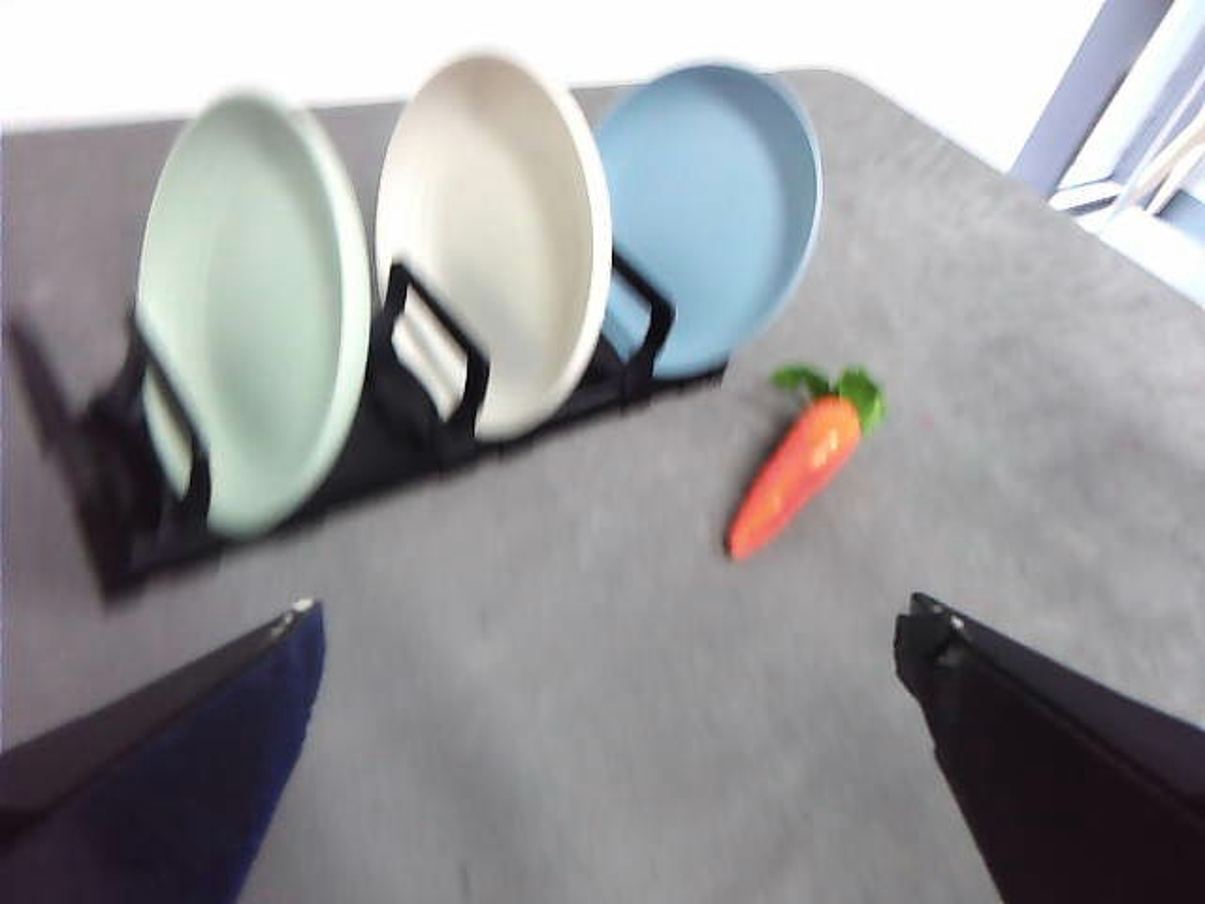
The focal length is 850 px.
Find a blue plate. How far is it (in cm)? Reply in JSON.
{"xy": [708, 149], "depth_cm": 56.4}
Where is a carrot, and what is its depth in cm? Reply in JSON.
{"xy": [831, 428], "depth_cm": 55.1}
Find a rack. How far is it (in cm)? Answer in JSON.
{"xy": [144, 528], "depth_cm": 40.6}
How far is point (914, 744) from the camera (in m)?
0.443
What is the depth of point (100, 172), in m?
0.624
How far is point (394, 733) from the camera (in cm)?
38.8
